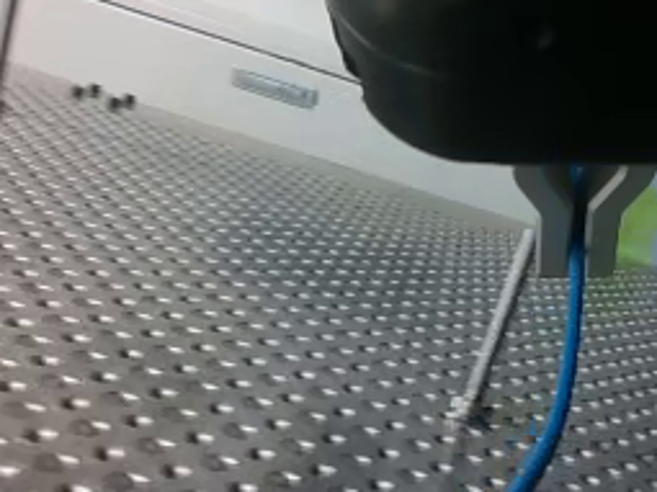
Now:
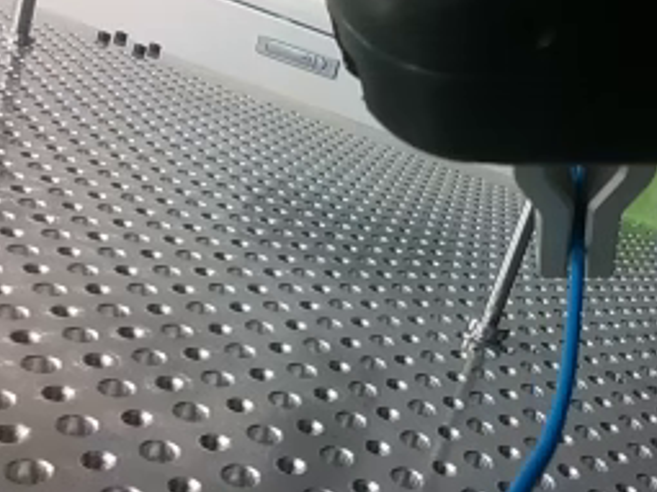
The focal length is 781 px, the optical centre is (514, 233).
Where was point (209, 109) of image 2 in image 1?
[185, 167]
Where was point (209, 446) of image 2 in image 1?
out of view
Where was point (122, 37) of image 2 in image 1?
[95, 89]
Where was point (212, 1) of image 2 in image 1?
[188, 37]
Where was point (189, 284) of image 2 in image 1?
[166, 384]
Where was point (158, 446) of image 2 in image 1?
out of view
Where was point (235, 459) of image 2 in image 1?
out of view
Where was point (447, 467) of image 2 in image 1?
out of view
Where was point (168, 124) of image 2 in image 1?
[144, 190]
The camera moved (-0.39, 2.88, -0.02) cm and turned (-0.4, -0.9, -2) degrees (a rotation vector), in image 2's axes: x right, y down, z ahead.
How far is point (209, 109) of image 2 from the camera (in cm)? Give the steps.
In image 1: (185, 167)
Lens distortion: small
With the camera's turn undone = (185, 167) rotated by (0.4, 0.9, 2) degrees = (202, 151)
Shift in y = 151 − 109 = 42 px
Pixels from centre = 151 − 233 = -82 px
Depth = (focal length × move down − pixels from centre × move ahead) / shift = (781 × 2.88 − (-82) × (-0.02)) / 42 = (2249.28 − 1.64) / 42 = 2247.64 / 42 = 53.5 cm
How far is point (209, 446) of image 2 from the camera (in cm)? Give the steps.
In image 1: out of view, so can't triangulate
Depth ≈ 20.2 cm
